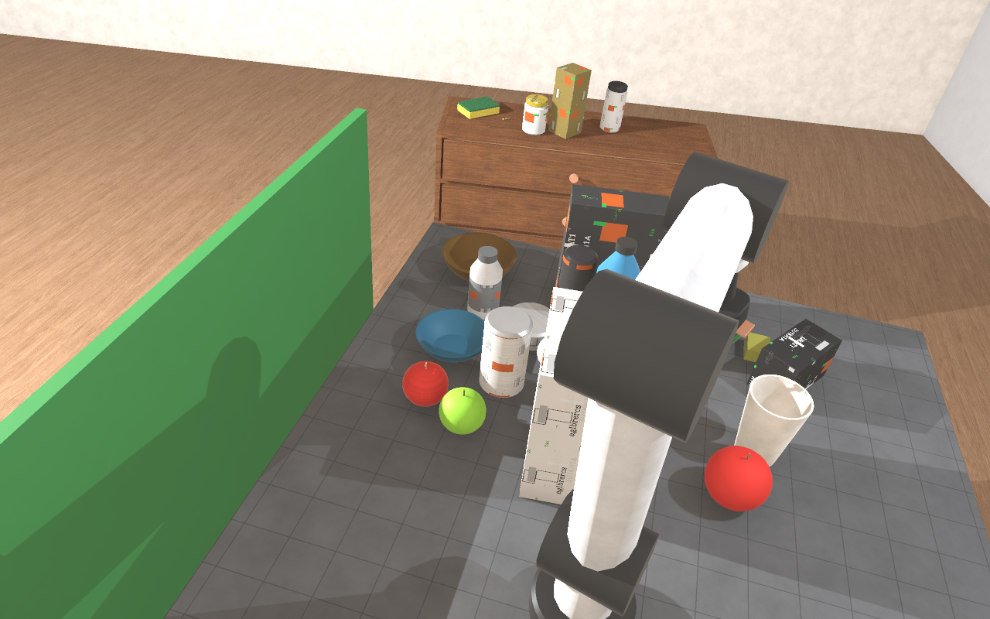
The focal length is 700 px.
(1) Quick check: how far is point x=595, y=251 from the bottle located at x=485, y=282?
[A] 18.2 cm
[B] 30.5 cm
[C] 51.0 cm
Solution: A
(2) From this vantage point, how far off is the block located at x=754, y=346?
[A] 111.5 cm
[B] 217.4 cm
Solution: A
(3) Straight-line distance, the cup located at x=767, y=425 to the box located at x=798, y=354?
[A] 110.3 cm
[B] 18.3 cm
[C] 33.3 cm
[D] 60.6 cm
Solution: B
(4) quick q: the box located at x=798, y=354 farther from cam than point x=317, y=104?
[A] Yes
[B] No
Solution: B
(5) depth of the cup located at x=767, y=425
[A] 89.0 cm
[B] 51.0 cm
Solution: A
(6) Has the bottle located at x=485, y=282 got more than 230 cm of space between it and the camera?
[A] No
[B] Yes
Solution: A
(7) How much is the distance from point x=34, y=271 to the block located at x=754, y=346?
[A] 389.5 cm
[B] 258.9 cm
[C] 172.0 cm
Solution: B
